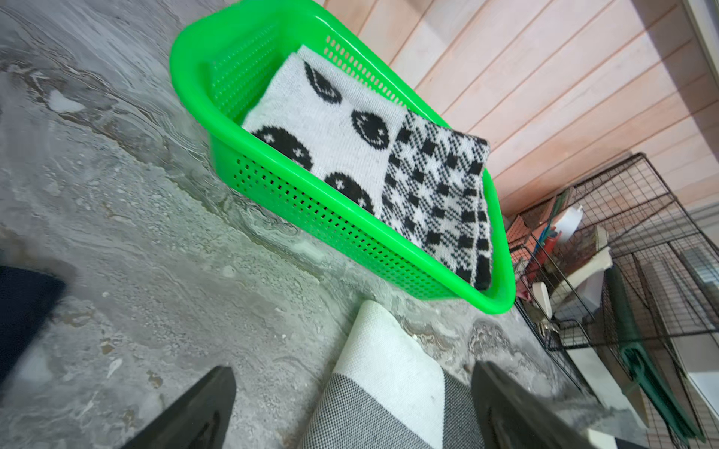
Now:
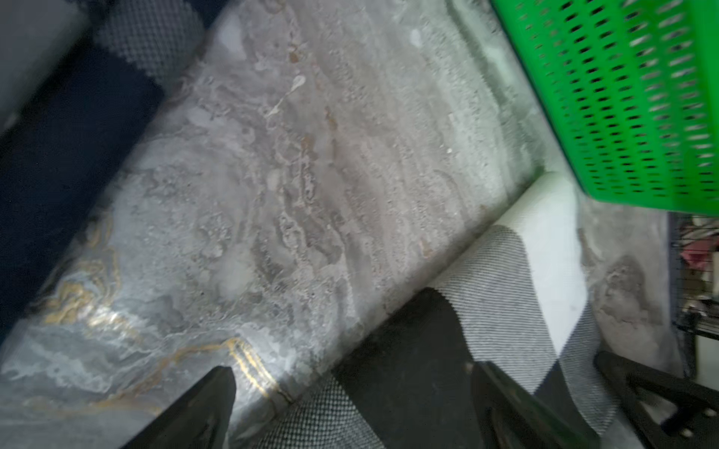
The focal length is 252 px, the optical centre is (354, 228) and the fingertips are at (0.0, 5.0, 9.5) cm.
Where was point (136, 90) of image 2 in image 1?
out of view
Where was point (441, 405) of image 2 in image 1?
out of view
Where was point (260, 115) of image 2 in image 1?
[71, 420]
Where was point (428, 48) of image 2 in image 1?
[242, 273]
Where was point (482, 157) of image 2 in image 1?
[317, 323]
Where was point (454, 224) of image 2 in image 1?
[307, 395]
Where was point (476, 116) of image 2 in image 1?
[301, 296]
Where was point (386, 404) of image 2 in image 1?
out of view
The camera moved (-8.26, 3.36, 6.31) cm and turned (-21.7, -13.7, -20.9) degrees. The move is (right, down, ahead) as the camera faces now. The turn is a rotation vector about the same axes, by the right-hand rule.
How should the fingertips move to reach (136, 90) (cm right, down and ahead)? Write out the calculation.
Match in image 1: out of view, so can't triangulate
Depth: about 9.2 cm
Right of the camera: about -8.0 cm
Down from the camera: about -4.8 cm
From the fingertips = (right, down, depth) - fingertips = (-8.0, -4.8, 9.2) - (0.0, 5.0, 9.5) = (-8.0, -9.8, -0.3) cm
Between the fingers? no
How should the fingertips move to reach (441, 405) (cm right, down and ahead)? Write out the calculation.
Match in image 1: out of view, so can't triangulate
Depth: about 14.6 cm
Right of the camera: about 5.1 cm
Down from the camera: about 9.6 cm
From the fingertips = (right, down, depth) - fingertips = (5.1, 9.6, 14.6) - (0.0, 5.0, 9.5) = (5.1, 4.6, 5.1) cm
Between the fingers? no
